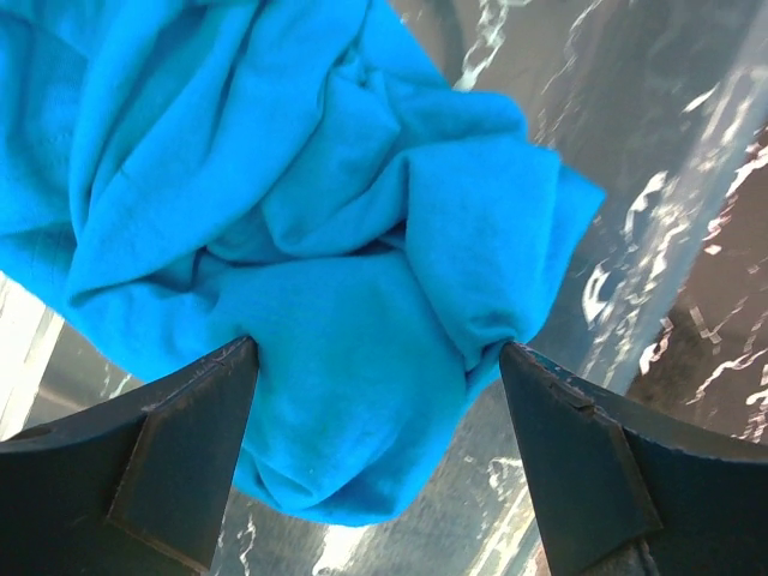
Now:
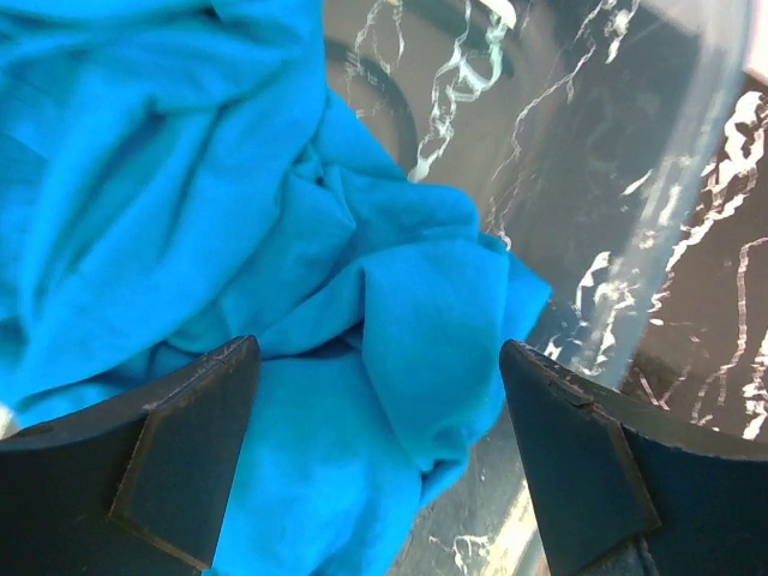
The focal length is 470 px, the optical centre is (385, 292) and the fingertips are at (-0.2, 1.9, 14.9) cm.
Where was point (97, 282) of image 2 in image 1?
[141, 183]
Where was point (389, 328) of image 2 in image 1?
[433, 220]
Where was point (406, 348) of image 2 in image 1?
[450, 239]
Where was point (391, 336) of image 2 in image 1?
[435, 228]
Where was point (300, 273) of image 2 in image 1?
[343, 178]
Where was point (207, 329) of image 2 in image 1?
[248, 238]
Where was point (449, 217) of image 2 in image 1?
[496, 125]
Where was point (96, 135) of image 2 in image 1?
[135, 28]
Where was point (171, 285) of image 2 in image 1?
[213, 189]
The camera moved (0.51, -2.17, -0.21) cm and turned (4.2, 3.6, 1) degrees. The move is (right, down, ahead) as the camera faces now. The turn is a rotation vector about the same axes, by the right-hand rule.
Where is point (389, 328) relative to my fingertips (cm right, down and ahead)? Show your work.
In image 1: (433, 220)
Lens distortion: small
With the camera's turn undone = (433, 220) rotated by (-4.2, -3.6, -1) degrees = (402, 255)
Parallax in y = 255 - 328 = -73 px
Pixels from centre = 255 - 292 = -37 px
Depth = (focal length * move down - pixels from centre * move ahead) / parallax = (470 * (-2.17) - (-37) * (-0.21)) / (-73) = (-1019.9 - 7.77) / (-73) = -1027.67 / (-73) = 14.1 cm
Right of the camera = (x - centre x) * depth / focal length = (389 - 385) * 14.1 / 470 = 0.1 cm
Down from the camera = (y - centre y) * depth / focal length = (328 - 292) * 14.1 / 470 = 1.1 cm
Offset = (right, down, depth) - fingertips = (0.1, 1.1, 14.1) - (-0.2, 1.9, 14.9) = (0.3, -0.8, -0.8) cm
Between the fingers? maybe
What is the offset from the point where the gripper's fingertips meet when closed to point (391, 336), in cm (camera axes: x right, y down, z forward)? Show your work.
In image 1: (435, 228)
Lens distortion: small
With the camera's turn undone = (435, 228) rotated by (-4.2, -3.6, -1) degrees = (404, 262)
Parallax in y = 262 - 336 = -74 px
Pixels from centre = 262 - 292 = -30 px
Depth = (focal length * move down - pixels from centre * move ahead) / parallax = (470 * (-2.17) - (-30) * (-0.21)) / (-74) = (-1019.9 - 6.3) / (-74) = -1026.2 / (-74) = 13.9 cm
Right of the camera = (x - centre x) * depth / focal length = (391 - 385) * 13.9 / 470 = 0.2 cm
Down from the camera = (y - centre y) * depth / focal length = (336 - 292) * 13.9 / 470 = 1.3 cm
Offset = (right, down, depth) - fingertips = (0.2, 1.3, 13.9) - (-0.2, 1.9, 14.9) = (0.4, -0.6, -1.0) cm
Between the fingers? maybe
